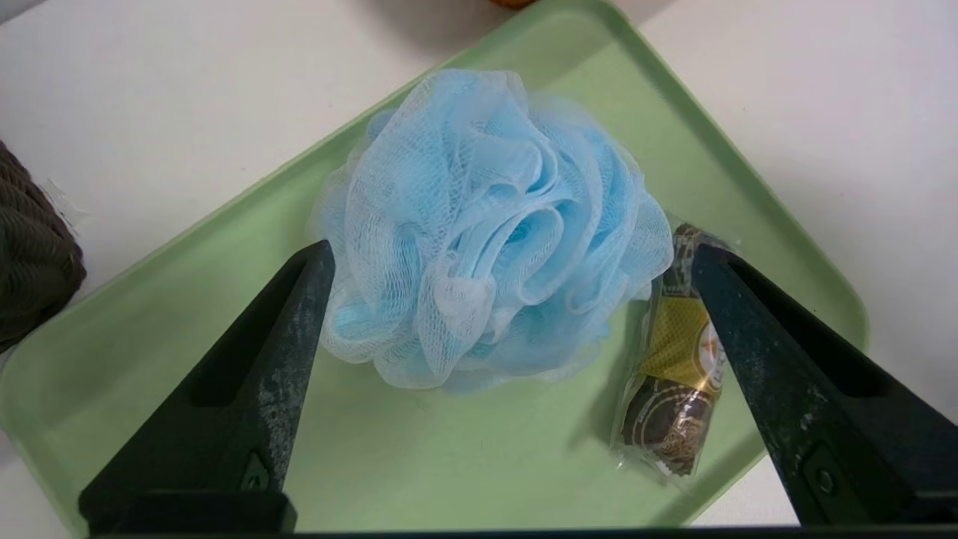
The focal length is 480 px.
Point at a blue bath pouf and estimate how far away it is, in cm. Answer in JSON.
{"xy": [486, 224], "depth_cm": 14.5}
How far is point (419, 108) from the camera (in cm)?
16.2
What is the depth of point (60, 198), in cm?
25.9
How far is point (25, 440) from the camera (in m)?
0.23
